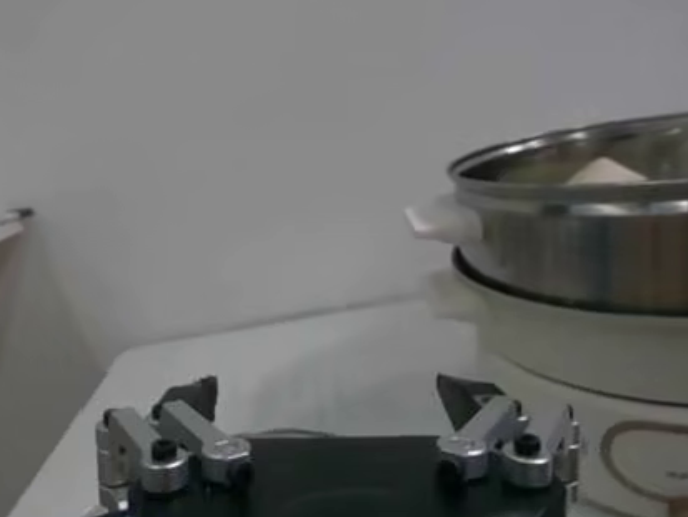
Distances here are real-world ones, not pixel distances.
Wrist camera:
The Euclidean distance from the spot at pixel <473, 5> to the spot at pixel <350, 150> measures 232 mm.
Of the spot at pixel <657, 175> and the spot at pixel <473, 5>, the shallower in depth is the spot at pixel <657, 175>.
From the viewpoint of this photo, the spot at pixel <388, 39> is 690 mm away.
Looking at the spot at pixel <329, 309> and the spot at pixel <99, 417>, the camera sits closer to the spot at pixel <99, 417>.
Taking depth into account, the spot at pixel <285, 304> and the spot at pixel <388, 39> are 377 mm apart.
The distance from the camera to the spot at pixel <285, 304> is 778 mm.
